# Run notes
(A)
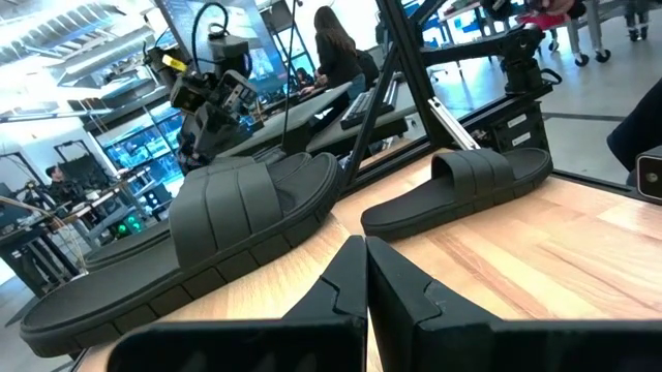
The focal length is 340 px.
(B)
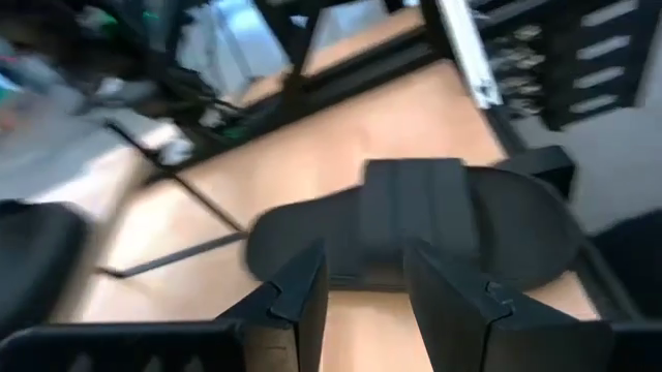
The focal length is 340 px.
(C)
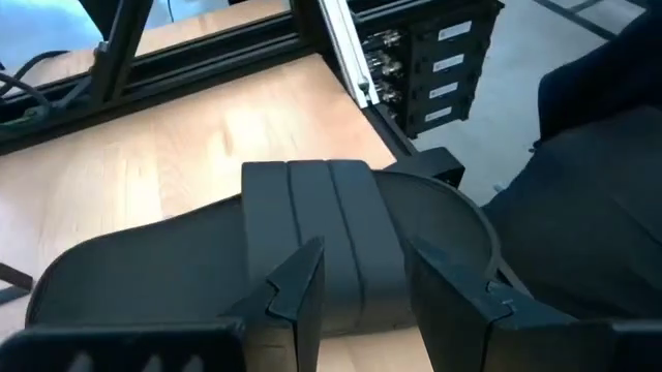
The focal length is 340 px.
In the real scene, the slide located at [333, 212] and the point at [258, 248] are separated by 3.7 cm, point to point.
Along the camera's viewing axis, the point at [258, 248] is 14.0 cm out.
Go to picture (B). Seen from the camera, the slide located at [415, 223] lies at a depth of 21.4 cm.
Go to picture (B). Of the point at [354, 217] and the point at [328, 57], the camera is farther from the point at [328, 57].
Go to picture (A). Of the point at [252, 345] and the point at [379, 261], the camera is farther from the point at [379, 261].
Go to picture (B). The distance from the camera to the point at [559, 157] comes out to 24.7 cm.
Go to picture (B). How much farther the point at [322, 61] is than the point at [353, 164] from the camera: 12.3 cm.
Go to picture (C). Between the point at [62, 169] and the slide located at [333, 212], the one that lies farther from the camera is the point at [62, 169].
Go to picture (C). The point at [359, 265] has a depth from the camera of 14.8 cm.
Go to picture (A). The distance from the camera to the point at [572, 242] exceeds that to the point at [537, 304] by 4.3 cm.
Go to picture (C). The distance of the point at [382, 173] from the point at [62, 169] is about 27.3 cm.
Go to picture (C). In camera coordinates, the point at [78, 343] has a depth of 3.5 cm.
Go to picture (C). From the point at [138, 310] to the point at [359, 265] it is 11.8 cm.
